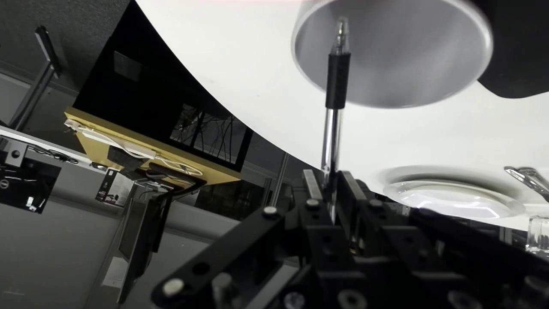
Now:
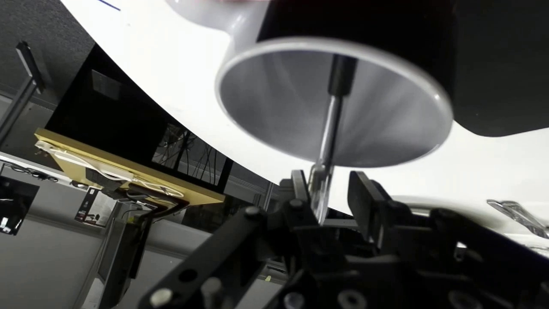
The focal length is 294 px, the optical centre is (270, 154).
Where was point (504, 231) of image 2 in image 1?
[520, 200]
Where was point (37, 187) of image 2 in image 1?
[59, 168]
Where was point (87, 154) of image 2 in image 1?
[113, 132]
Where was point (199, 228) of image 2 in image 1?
[211, 211]
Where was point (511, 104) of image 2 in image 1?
[534, 63]
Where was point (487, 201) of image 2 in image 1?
[504, 168]
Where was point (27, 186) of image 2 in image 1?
[49, 167]
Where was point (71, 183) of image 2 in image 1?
[91, 164]
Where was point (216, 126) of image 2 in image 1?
[247, 97]
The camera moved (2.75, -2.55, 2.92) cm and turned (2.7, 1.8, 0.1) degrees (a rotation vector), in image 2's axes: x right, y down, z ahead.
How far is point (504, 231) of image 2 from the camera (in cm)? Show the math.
Match in image 1: (520, 200)
Lens distortion: small
Without the rotation = (520, 200) rotated by (-2.7, -1.8, -0.1) degrees = (507, 213)
Shift in y = 213 − 231 = -18 px
Pixels from centre = 213 − 154 = 59 px
Depth = (focal length × move down − pixels from centre × move ahead) ÷ shift = (294 × (-2.55) − 59 × 2.92) ÷ (-18) = (-749.7 − 172.28) ÷ (-18) = -921.98 ÷ (-18) = 51.2 cm
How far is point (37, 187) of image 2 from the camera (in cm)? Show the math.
Match in image 1: (59, 168)
Lens distortion: small
Without the rotation = (59, 168) rotated by (-2.7, -1.8, -0.1) degrees = (44, 183)
Shift in x = 44 − 37 = 7 px, too small to triangulate
Depth by eye ≈ 204.4 cm
